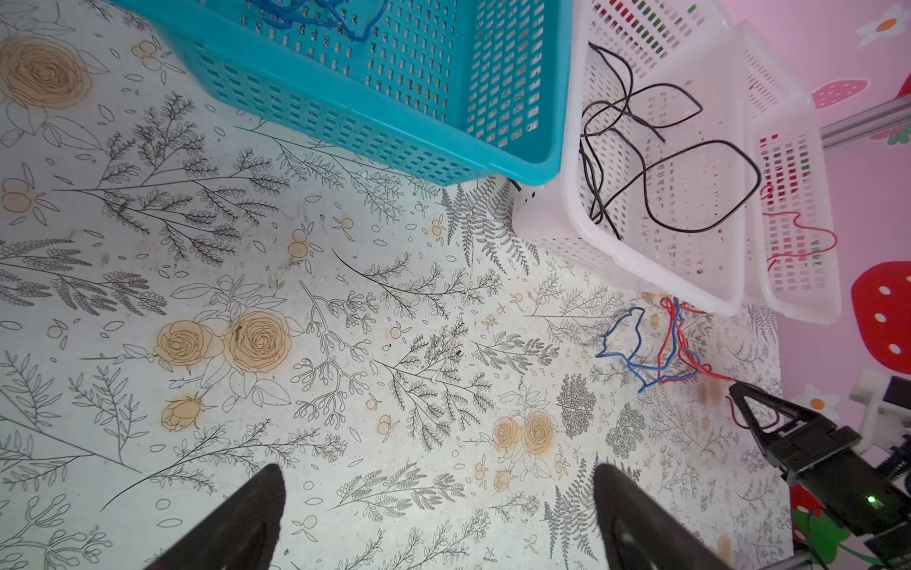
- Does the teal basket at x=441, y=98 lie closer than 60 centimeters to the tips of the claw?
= Yep
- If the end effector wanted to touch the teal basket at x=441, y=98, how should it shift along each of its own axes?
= Right: 0.3 centimeters / up: 11.1 centimeters / forward: 28.4 centimeters
